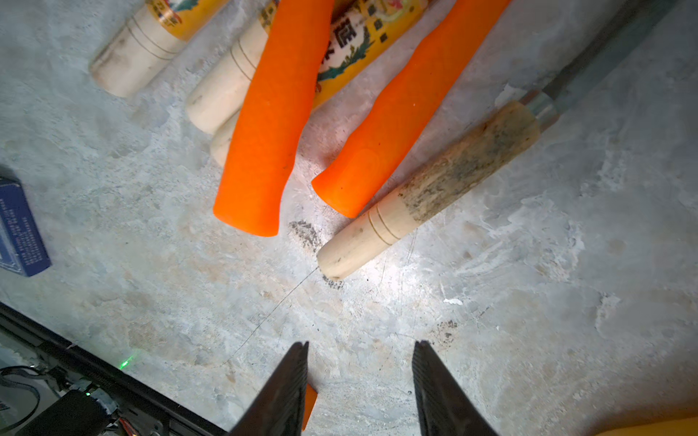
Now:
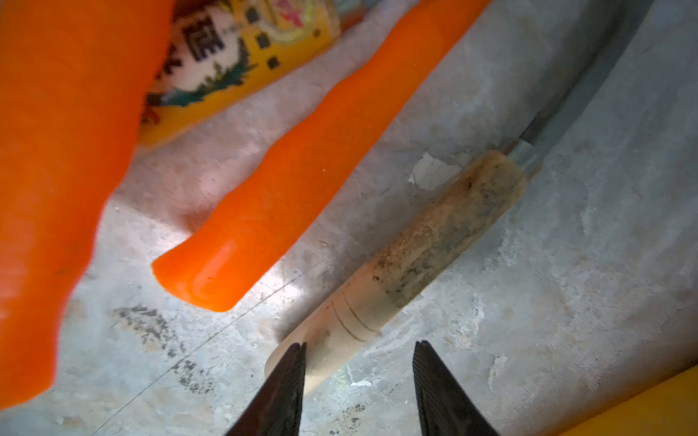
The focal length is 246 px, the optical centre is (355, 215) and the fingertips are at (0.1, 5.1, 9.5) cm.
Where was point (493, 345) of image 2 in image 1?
[598, 281]
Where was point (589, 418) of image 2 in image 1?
out of view
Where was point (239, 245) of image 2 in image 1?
[360, 165]
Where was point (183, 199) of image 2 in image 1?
[326, 146]
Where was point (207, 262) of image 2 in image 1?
[339, 177]
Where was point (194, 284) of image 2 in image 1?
[334, 192]
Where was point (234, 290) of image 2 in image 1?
[357, 200]
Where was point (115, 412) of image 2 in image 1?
[288, 293]
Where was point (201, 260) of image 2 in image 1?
[336, 176]
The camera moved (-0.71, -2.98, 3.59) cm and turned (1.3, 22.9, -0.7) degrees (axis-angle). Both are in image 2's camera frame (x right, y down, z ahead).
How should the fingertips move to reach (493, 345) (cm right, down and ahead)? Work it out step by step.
In image 1: (598, 281)
Lens distortion: small
Without the rotation = (598, 281) rotated by (-1.3, -22.9, 0.7) degrees = (453, 273)
Parallax in y = 273 − 345 = -72 px
Pixels from centre = 273 − 215 = 58 px
Depth = (focal length × move down − pixels from centre × move ahead) ÷ parallax = (246 × (-2.98) − 58 × 3.59) ÷ (-72) = (-733.08 − 208.22) ÷ (-72) = -941.3 ÷ (-72) = 13.1 cm
Right of the camera ≈ 7.3 cm
Down from the camera ≈ 6.5 cm
From the fingertips = (right, down, depth) − fingertips = (7.3, 6.5, 13.1) − (0.1, 5.1, 9.5) = (7.2, 1.4, 3.6) cm
Would closing now pinch that exact spot? no
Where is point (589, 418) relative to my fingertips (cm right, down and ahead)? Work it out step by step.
In image 1: out of view, so can't triangulate
Depth ≈ 17.2 cm
Right of the camera ≈ 16.4 cm
Down from the camera ≈ 13.3 cm
From the fingertips = (right, down, depth) − fingertips = (16.4, 13.3, 17.2) − (0.1, 5.1, 9.5) = (16.3, 8.2, 7.7) cm
Would closing now pinch that exact spot? no
